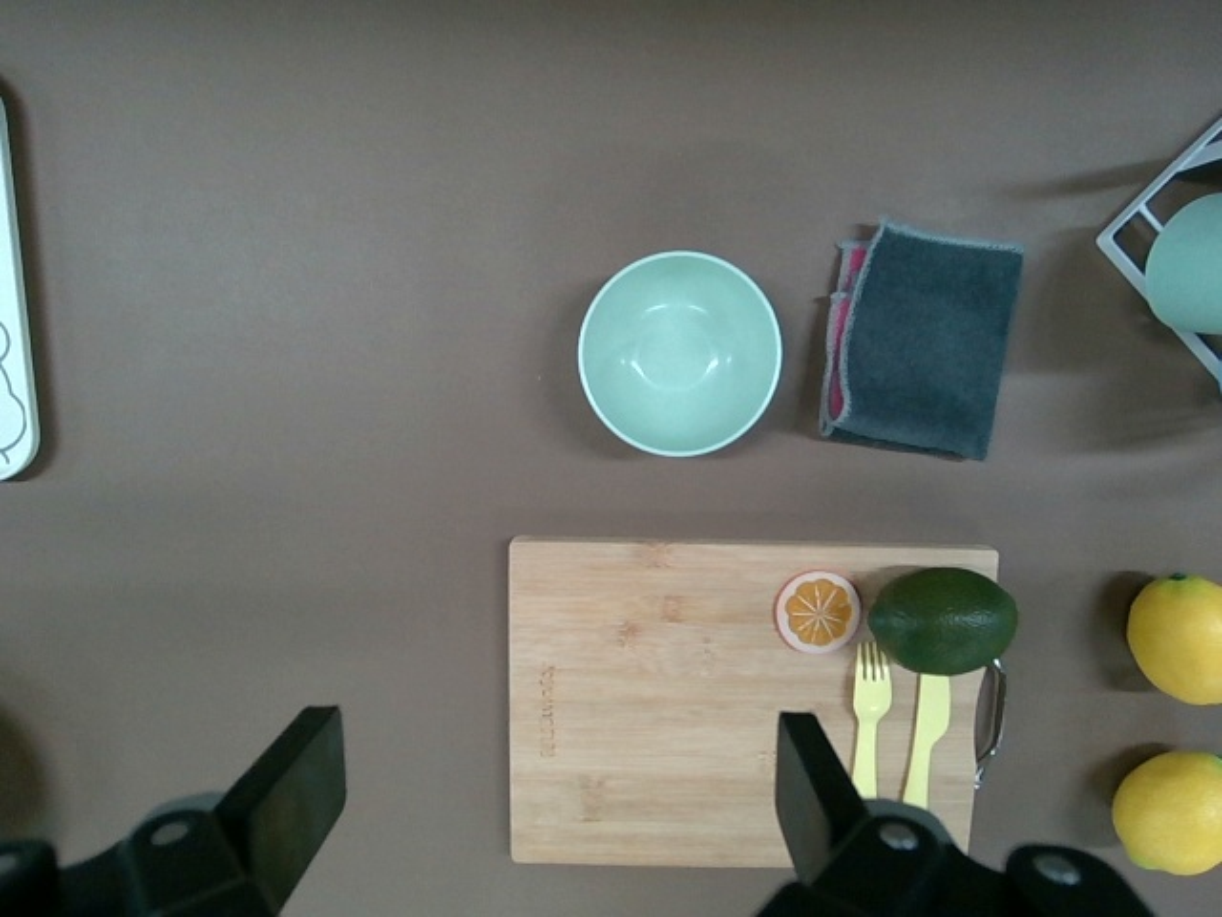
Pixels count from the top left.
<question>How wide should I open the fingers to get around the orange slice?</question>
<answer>58 mm</answer>
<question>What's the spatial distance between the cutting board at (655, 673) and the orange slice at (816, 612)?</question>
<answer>116 mm</answer>
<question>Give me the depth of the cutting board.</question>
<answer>505 mm</answer>
